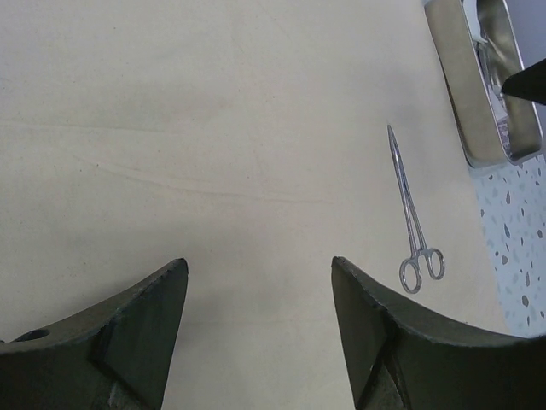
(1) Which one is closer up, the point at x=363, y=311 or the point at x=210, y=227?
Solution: The point at x=363, y=311
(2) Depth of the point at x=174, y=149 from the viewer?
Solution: ~0.198 metres
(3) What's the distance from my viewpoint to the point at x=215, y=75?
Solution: ~0.222 metres
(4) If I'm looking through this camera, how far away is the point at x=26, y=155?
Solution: ~0.155 metres
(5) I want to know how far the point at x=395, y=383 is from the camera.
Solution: ~0.076 metres
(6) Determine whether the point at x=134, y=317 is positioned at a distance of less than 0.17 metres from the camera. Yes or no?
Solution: Yes
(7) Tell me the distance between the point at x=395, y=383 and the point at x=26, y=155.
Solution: ~0.178 metres
